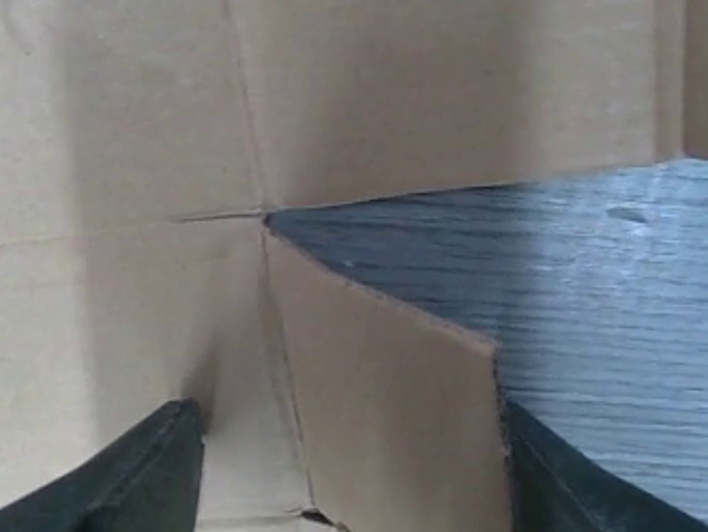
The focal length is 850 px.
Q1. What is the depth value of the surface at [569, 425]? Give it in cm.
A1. 14.9

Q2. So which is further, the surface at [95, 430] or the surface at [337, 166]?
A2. surface at [95, 430]

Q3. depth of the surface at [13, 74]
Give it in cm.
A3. 13.0

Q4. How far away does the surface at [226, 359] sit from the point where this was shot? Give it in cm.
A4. 14.7

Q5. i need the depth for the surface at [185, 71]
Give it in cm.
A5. 12.9

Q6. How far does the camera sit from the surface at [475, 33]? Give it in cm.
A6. 12.5

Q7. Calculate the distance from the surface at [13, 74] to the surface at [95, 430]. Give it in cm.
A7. 6.4

